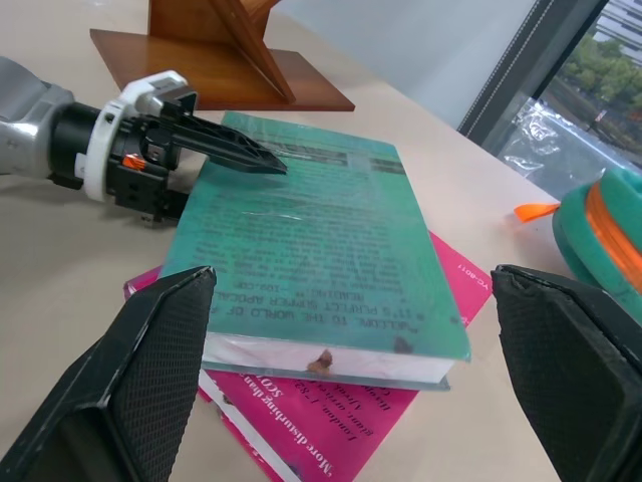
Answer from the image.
The thick teal-green book at pixel <319, 263>: less than 0.4 metres from camera? yes
Distance from camera: which is greater, the magenta-pink book at pixel <331, 423> or the spot at pixel <225, 44>? spot at pixel <225, 44>
What distance is the spot at pixel <577, 405> from the camera at? Measure in metres. Roughly is fine. Just the number. 0.07
which of the spot at pixel <531, 379> and the spot at pixel <312, 429> does the camera see from farther away spot at pixel <312, 429>
Can you tell if the spot at pixel <186, 291> is closer to the camera than the spot at pixel <341, 161>? yes
Depth reading at the spot at pixel <121, 336>? Measure in metres. Roughly is fine. Just the number. 0.06
How far is it from the magenta-pink book at pixel <331, 423> over to the spot at pixel <121, 336>? Measure in metres. Roughly is fine. Just the number. 0.15
